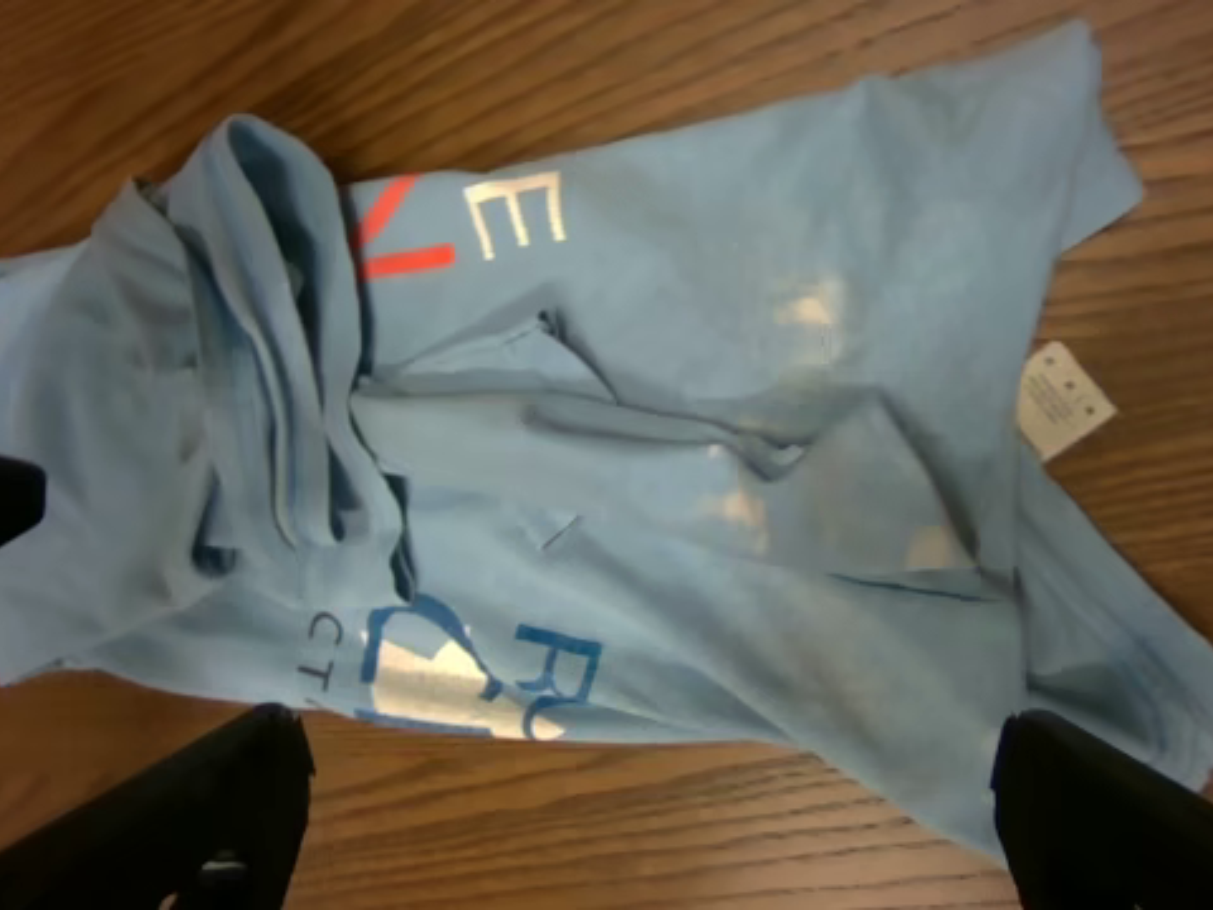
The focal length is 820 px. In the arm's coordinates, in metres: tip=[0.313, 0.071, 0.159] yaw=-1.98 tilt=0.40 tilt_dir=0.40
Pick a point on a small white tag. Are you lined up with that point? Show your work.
Small white tag: at (1065, 405)
Where the gripper would land: (794, 509)
Gap right in the image ≈ 0.069 m
Gap up in the image ≈ 0.027 m
Image right, in the arm's axes = (cos(yaw), sin(yaw)) = (cos(-1.98), sin(-1.98)) = (-0.398, -0.917)
Image up, in the arm's axes = (-sin(yaw), cos(yaw)) = (0.917, -0.398)
Move = gap right * image right + gap up * image up = 0.069 * (-0.398, -0.917) + 0.027 * (0.917, -0.398) = (-0.003, -0.074) m
Target = tip + move = (0.313, 0.071) + (-0.003, -0.074) = (0.310, -0.003) m
Length of the move = sqrt((-0.003)^2 + (-0.074)^2) = 0.074 m
Lined up (within 0.02 m)? 0.074 >= 0.02, so no
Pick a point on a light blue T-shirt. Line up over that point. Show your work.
Light blue T-shirt: at (531, 453)
Where the gripper would land: (794, 509)
Gap right in the image ≈ -0.081 m
Gap up in the image ≈ 0.010 m
Image right, in the arm's axes = (cos(yaw), sin(yaw)) = (cos(-1.98), sin(-1.98)) = (-0.398, -0.917)
Image up, in the arm's axes = (-sin(yaw), cos(yaw)) = (0.917, -0.398)
Move = gap right * image right + gap up * image up = -0.081 * (-0.398, -0.917) + 0.010 * (0.917, -0.398) = (0.041, 0.070) m
Target = tip + move = (0.313, 0.071) + (0.041, 0.070) = (0.354, 0.141) m
Length of the move = sqrt(0.041^2 + 0.070^2) = 0.081 m
Lined up before the move (within 0.02 m)? 0.081 >= 0.02, so no
